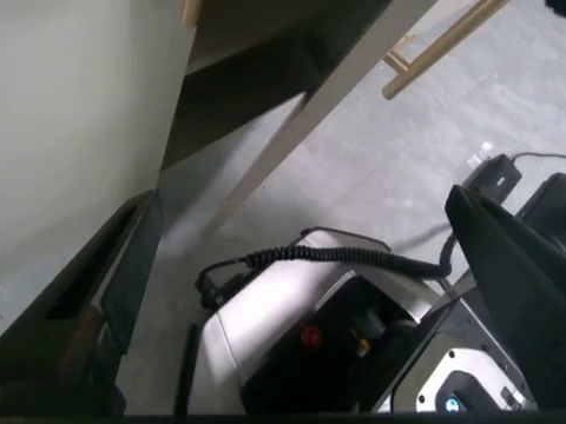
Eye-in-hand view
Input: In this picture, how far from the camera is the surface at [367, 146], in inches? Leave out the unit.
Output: 38.8
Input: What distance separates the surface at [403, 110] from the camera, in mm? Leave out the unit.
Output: 1062
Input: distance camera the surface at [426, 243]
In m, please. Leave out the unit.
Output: 1.012
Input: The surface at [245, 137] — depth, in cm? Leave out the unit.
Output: 86.6
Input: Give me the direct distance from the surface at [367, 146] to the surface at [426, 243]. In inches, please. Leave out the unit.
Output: 11.7
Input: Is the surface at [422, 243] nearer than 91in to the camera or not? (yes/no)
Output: Yes.
